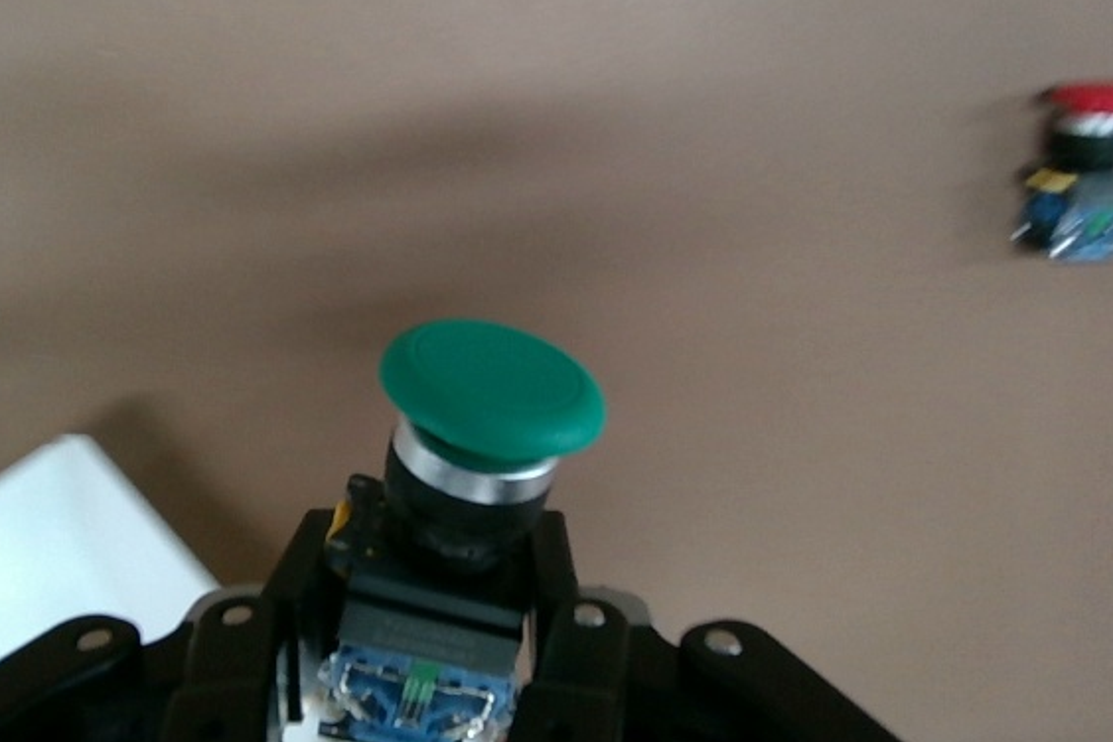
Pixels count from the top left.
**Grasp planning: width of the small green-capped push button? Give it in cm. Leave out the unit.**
3.9

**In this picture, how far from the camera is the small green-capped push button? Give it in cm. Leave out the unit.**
12.8

